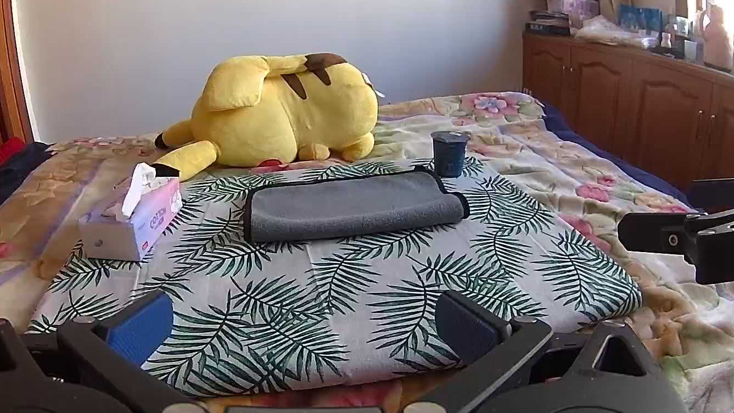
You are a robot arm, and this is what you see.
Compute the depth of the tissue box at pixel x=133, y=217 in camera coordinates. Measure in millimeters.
432 millimeters

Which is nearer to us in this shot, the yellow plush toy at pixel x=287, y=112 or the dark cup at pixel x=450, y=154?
the dark cup

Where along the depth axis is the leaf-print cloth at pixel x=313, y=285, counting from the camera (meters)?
0.389 meters

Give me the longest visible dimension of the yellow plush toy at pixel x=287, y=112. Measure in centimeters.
35.8 centimeters

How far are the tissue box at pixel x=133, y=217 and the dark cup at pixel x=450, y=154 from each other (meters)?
0.460 meters

